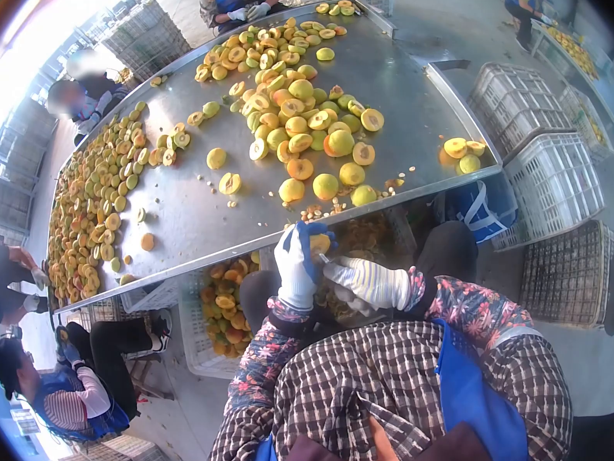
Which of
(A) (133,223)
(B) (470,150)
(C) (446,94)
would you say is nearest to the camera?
(B) (470,150)

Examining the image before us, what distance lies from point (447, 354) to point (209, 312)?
2.634ft

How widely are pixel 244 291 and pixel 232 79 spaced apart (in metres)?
0.816

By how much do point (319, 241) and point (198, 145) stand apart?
0.590m

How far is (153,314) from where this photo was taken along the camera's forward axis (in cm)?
97.8

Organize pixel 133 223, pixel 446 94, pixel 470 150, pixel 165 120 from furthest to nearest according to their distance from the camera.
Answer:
1. pixel 165 120
2. pixel 133 223
3. pixel 446 94
4. pixel 470 150

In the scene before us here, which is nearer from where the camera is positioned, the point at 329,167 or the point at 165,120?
the point at 329,167

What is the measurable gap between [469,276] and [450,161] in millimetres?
321

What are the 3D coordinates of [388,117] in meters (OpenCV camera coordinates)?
(0.228, -0.321, 0.593)

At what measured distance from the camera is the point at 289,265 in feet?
1.186

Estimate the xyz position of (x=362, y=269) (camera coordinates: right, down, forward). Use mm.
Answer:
(78, 54, 324)

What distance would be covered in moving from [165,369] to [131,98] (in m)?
1.505

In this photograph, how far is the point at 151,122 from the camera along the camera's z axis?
0.820 m

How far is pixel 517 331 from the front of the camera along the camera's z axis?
20.4cm

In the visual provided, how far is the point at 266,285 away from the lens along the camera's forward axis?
50.4 cm

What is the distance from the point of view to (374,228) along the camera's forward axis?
0.779m

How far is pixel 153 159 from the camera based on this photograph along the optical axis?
0.707 metres

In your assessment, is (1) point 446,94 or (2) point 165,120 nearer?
(1) point 446,94

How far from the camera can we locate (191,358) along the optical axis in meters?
0.684

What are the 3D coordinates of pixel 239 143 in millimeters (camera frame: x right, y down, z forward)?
(-205, -262, 664)

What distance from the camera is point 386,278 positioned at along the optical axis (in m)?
0.315

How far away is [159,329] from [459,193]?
1422 millimetres

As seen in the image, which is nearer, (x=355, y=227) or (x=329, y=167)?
(x=329, y=167)
